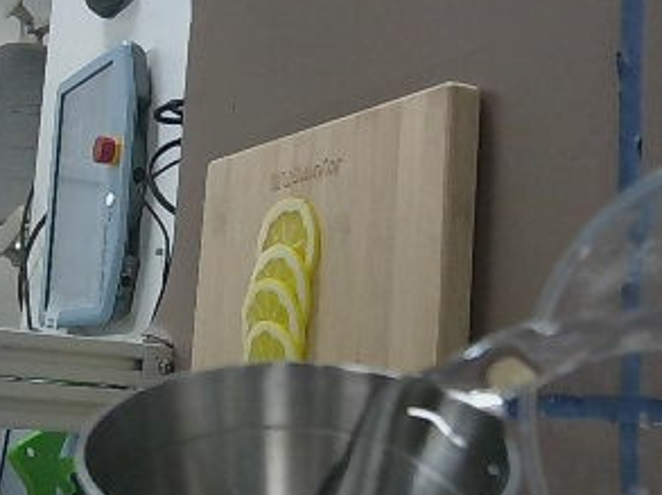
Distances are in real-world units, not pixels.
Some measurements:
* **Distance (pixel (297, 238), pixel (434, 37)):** 12.5 centimetres
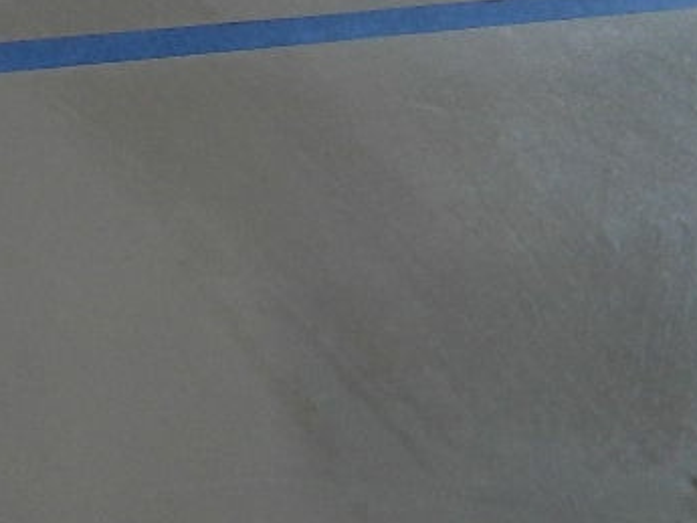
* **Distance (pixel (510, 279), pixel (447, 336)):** 2.8 centimetres
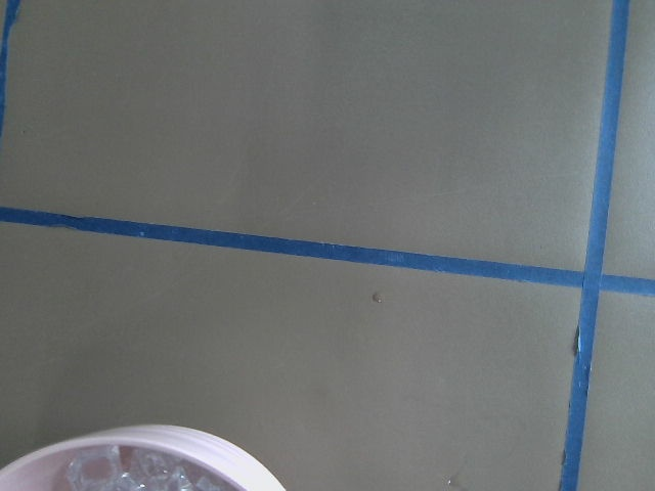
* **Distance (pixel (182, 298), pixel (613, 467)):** 29.0 centimetres
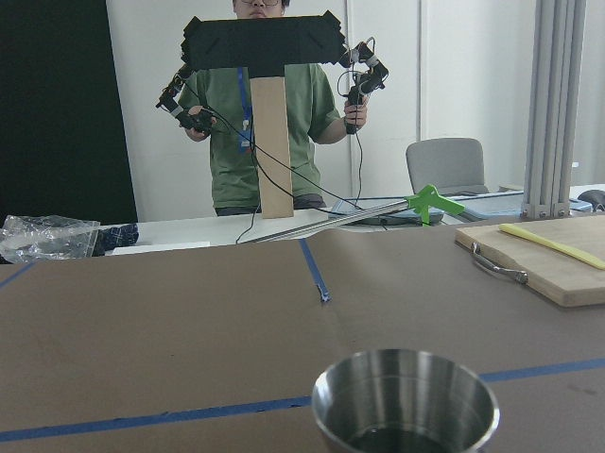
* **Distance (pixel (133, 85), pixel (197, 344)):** 221.5 centimetres
